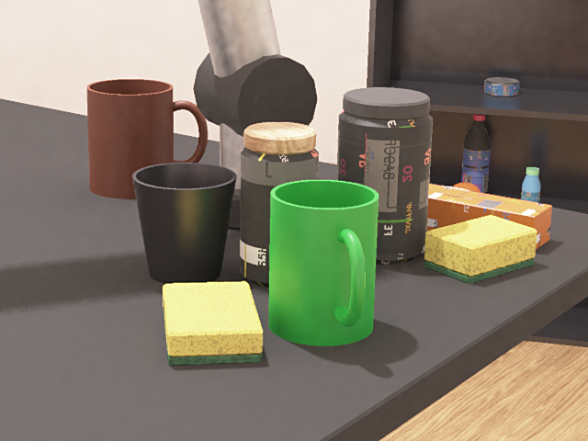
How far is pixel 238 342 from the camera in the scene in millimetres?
872

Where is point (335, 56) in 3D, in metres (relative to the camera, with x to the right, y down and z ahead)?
(0.153, -0.602, 4.479)

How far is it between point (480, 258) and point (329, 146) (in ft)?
11.639

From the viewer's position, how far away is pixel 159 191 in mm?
995

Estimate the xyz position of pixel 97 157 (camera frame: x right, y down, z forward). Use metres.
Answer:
(-0.205, -0.066, 1.273)

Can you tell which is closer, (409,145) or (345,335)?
(345,335)

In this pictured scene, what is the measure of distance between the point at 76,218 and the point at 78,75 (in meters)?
3.621

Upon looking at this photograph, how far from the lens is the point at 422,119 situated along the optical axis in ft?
3.497

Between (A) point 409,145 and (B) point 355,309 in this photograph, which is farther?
(A) point 409,145

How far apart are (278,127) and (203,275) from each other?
140 mm

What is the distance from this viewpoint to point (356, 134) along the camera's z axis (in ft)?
3.481

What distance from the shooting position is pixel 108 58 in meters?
4.681

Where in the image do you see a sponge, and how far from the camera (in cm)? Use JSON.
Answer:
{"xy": [480, 248], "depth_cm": 104.4}

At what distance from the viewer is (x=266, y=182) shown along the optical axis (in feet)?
3.270

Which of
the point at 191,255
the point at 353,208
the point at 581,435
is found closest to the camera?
the point at 353,208

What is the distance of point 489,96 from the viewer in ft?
9.719

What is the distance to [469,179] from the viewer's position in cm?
308.8

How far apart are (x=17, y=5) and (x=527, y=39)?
237.0 cm
